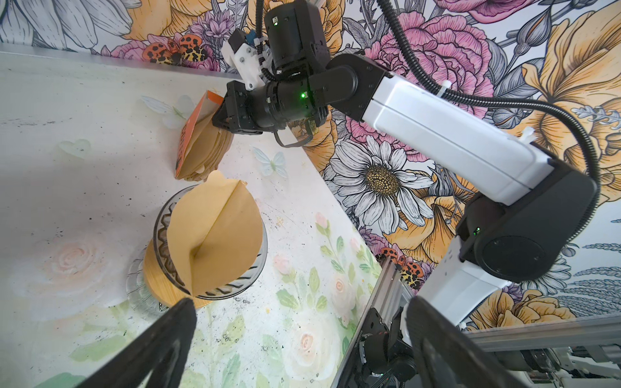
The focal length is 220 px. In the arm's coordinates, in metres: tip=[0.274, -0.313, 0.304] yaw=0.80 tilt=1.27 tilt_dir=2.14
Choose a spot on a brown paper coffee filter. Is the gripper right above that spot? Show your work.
Brown paper coffee filter: at (214, 236)
Where the gripper would land: (155, 368)
Gap right in the picture: about -0.006 m, after correcting for the viewing angle (in raw pixels, the point is right of the landing spot)
Gap up in the picture: about 0.104 m
Picture right, in the arm's axes = (cos(yaw), sin(yaw)) = (cos(0.80), sin(0.80)) = (0.697, 0.717)
Picture up, in the arm's axes = (-sin(yaw), cos(yaw)) = (-0.717, 0.697)
Move = gap right * picture right + gap up * picture up = -0.006 * (0.697, 0.717) + 0.104 * (-0.717, 0.697) = (-0.079, 0.068) m
Target = tip + move = (0.274, -0.313) + (-0.079, 0.068) = (0.195, -0.245) m
Distance to move = sqrt((-0.079)^2 + 0.068^2) = 0.104 m
Lined up (within 0.02 m)? 0.104 >= 0.02, so no
